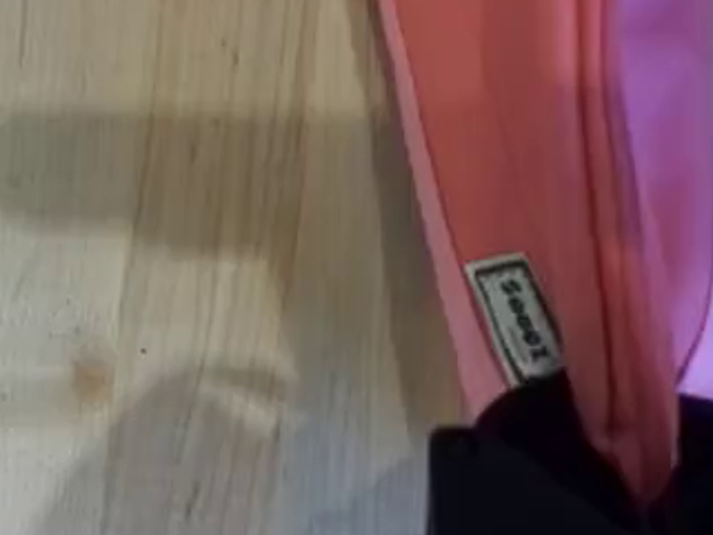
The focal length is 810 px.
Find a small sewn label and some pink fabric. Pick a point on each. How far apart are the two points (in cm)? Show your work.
Small sewn label: pixel (503, 280), depth ~ 18.0 cm
Pink fabric: pixel (547, 29), depth ~ 16.5 cm
Gap in the image plane ~ 5.0 cm
Depth gap = 18.0 - 16.5 = 1.5 cm
Distance = sqrt(gap in the image plane**2 + depth gap**2) = sqrt(5.0**2 + 1.5**2) = 5.2 cm
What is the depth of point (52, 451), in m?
0.218
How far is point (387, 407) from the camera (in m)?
0.239
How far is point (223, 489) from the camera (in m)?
0.229
